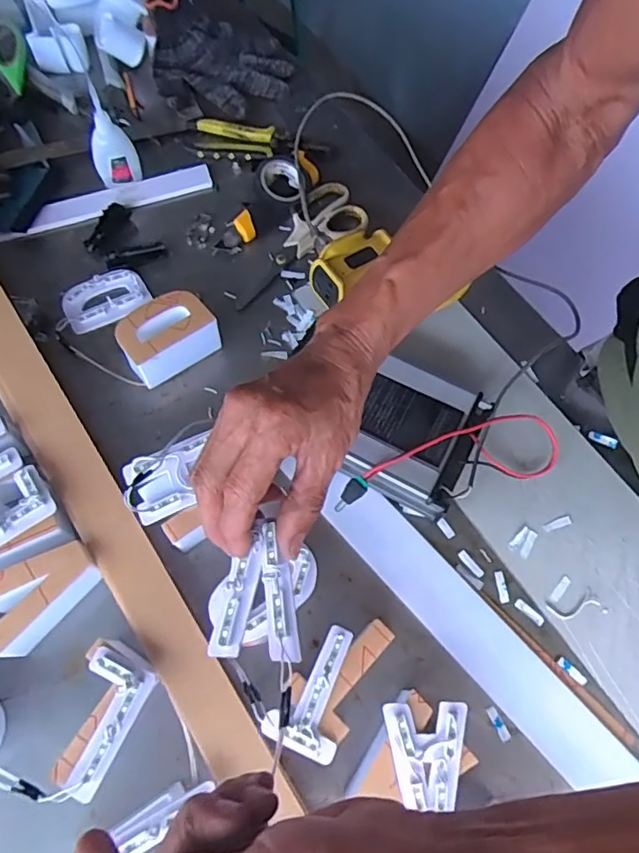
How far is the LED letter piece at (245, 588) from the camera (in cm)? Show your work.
Endpoints: (272, 522), (213, 657)
True size: about 8.6 cm
Size in the image = sqrt((272 - 213)^2 + (657 - 522)^2) = 147 px
Focal length: about 550 px
Depth = focal length * true size / size in the image = 550 * 8.6 / 147 = 32.2 cm
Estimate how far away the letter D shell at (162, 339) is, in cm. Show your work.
Endpoints: (127, 360), (210, 311)
True size: about 9.1 cm
Size in the image = sqrt((210 - 127)^2 + (360 - 311)^2) = 96 px
Depth = focal length * true size / size in the image = 550 * 9.1 / 96 = 52.1 cm
